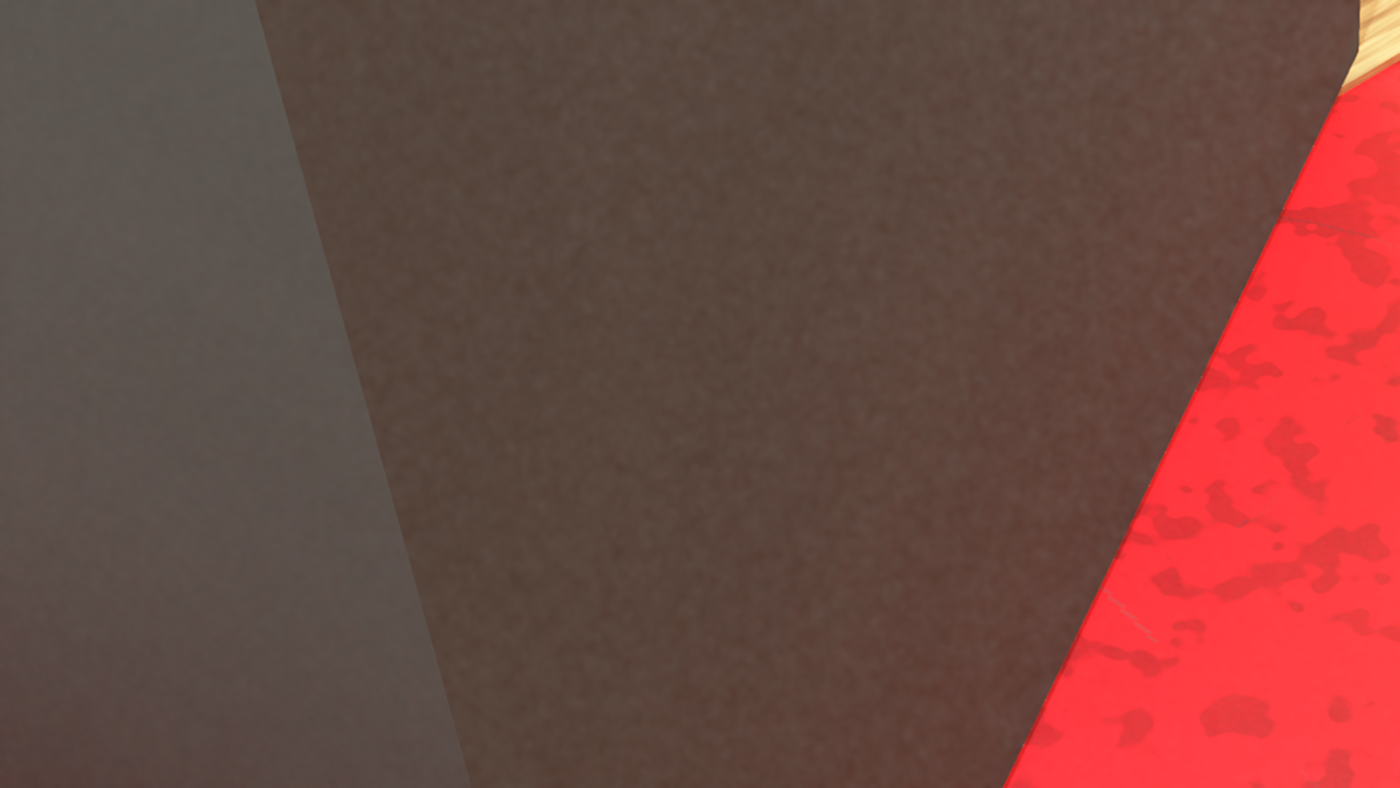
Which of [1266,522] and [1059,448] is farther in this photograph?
[1266,522]

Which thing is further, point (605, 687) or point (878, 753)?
point (878, 753)

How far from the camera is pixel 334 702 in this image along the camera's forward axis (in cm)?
21.4

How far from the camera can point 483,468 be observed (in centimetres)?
20.5

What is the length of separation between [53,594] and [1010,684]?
14.9cm

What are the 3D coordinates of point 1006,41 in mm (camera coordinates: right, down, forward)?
(32, -37, 293)

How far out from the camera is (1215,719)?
1.154 ft

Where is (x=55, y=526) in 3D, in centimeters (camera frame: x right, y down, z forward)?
(-4.9, 1.0, 21.5)

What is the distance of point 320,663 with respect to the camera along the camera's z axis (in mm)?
211

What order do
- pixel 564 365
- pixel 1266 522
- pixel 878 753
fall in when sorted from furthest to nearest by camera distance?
pixel 1266 522 → pixel 878 753 → pixel 564 365

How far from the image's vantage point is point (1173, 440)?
0.391 metres

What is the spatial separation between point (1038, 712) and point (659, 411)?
0.448ft

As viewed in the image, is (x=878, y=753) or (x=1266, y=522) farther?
(x=1266, y=522)

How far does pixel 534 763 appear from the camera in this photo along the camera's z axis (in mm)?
223

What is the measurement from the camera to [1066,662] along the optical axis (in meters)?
0.362

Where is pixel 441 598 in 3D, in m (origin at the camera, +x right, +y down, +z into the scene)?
(-0.019, 0.015, 0.203)

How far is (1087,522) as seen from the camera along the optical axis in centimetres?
35.8

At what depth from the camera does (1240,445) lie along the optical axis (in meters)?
0.389

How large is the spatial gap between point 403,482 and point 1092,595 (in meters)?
0.188

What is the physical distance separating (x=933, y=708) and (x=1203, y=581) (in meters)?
0.069

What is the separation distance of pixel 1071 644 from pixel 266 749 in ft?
0.531

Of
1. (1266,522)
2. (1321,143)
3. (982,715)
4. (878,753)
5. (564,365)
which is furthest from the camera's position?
(1321,143)

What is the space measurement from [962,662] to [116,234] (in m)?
0.155
